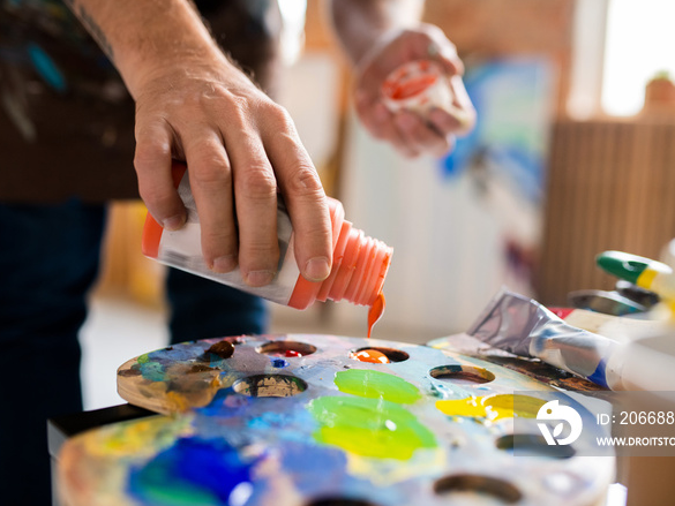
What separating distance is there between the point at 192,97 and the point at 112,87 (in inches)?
19.7

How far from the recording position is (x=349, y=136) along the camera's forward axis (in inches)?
104

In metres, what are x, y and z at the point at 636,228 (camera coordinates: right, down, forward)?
(1.20, -0.10, 2.62)

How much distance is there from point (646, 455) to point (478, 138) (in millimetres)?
2228

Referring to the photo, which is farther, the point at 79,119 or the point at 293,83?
the point at 293,83

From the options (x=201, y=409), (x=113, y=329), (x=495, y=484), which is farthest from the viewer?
(x=113, y=329)

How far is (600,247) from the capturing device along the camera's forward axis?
8.65ft

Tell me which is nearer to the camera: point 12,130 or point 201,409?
point 201,409

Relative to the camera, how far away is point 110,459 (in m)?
0.35

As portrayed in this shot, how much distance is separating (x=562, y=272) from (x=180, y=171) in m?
2.45

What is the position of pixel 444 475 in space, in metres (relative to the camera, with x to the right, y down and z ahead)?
(0.06, 0.12, 0.35)

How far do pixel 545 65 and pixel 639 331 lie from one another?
84.4 inches

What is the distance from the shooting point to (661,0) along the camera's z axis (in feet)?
8.30

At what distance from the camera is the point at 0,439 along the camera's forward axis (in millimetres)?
787

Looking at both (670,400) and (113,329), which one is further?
(113,329)

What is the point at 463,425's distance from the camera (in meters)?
0.42

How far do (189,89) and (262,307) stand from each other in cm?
51

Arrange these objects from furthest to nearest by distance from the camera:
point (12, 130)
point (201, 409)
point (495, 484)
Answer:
point (12, 130), point (201, 409), point (495, 484)

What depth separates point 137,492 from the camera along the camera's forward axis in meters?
0.32

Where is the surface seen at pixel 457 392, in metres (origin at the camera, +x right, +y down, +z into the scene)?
(0.09, 0.10, 0.47)

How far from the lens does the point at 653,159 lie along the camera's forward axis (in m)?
2.55

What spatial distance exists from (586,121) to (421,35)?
78.7 inches

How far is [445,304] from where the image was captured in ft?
8.70
